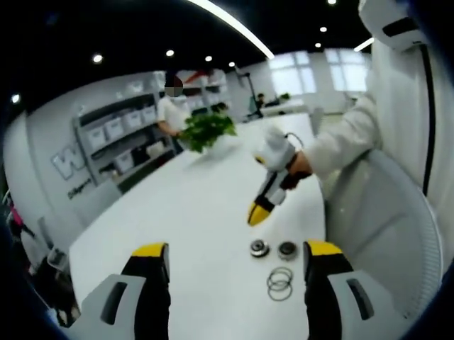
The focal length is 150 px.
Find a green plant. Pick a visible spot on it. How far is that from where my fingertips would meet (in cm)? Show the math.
Where the fingertips would meet: at (236, 244), depth ≈ 11.6 cm
Green plant: at (206, 127), depth ≈ 84.3 cm
Forward = object depth − fingertip depth = 84.3 − 11.6 = 72.7 cm
Right of the fingertips ≈ -15.9 cm
Down from the fingertips ≈ -32.6 cm
Straight-line distance = √(forward² + right² + down²) = √(72.7² + (-15.9)² + (-32.6)²) = 81.2 cm
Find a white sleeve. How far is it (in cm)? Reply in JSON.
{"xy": [349, 138], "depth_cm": 24.2}
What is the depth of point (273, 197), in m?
0.28
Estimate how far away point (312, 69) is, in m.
3.49
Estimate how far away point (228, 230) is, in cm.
38.9
